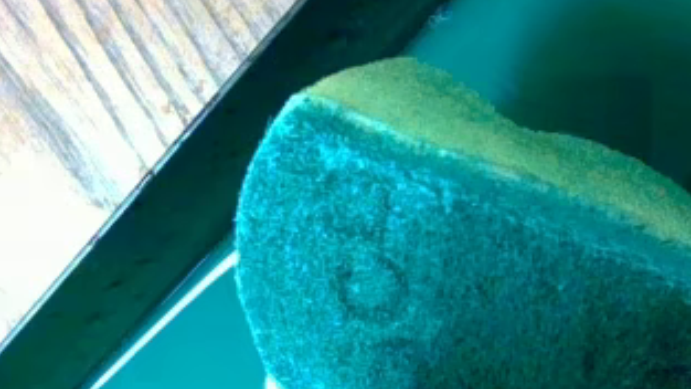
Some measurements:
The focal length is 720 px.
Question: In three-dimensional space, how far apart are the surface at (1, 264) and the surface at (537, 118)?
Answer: 135 mm

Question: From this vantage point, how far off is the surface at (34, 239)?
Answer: 183 mm

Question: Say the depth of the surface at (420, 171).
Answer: 71 mm

